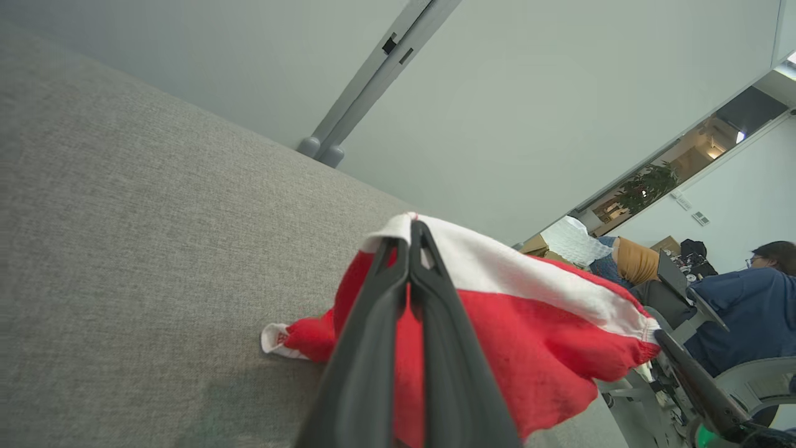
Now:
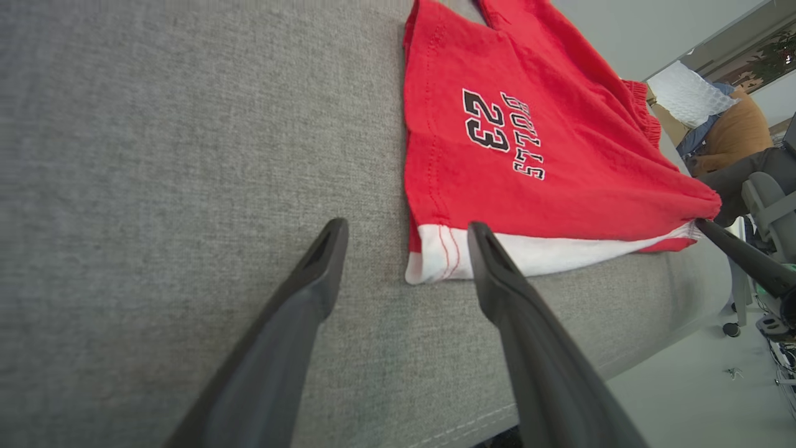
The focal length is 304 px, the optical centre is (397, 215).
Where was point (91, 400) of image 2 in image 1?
out of view
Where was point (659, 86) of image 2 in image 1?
[550, 236]
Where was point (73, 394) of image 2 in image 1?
out of view
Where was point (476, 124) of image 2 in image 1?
out of view
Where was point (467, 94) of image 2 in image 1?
out of view
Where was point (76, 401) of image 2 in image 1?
out of view
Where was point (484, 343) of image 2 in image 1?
out of view
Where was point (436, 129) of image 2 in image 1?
out of view
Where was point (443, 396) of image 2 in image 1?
out of view
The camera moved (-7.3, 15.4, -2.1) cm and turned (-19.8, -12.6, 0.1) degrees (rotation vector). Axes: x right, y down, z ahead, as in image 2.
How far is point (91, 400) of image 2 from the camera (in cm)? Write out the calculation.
In image 1: out of view, so can't triangulate
Depth ≈ 6.4 cm
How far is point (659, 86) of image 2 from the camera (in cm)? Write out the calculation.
In image 1: (550, 236)
Lens distortion: too large to triangulate
Depth ≈ 101.7 cm
